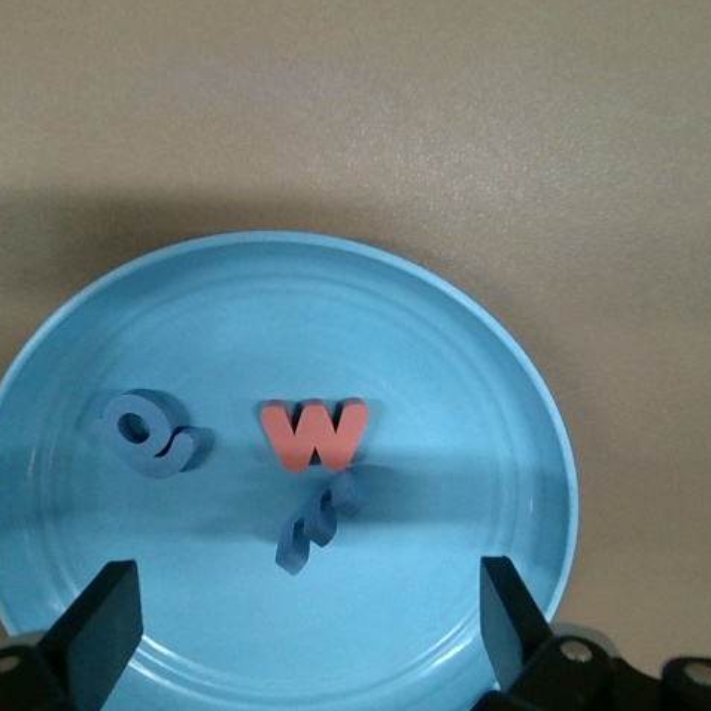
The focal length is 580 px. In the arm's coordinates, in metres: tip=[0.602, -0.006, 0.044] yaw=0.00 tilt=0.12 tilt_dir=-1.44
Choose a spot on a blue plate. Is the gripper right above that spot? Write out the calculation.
Blue plate: at (231, 322)
Spot straight below the gripper: (315, 502)
Offset right in the picture ~ -0.026 m
Offset up in the picture ~ 0.062 m
Picture right, in the arm's axes = (cos(yaw), sin(yaw)) = (cos(0.00), sin(0.00)) = (1.000, 0.000)
Picture up, in the arm's axes = (-sin(yaw), cos(yaw)) = (0.000, 1.000)
Move = offset right * picture right + offset up * picture up = -0.026 * (1.000, 0.000) + 0.062 * (0.000, 1.000) = (-0.026, 0.062) m
New position = tip + move = (0.602, -0.006) + (-0.026, 0.062) = (0.576, 0.056) m
Length of the move = sqrt((-0.026)**2 + 0.062**2) = 0.067 m
Lined up (within 0.02 m)? 0.067 >= 0.02, so no
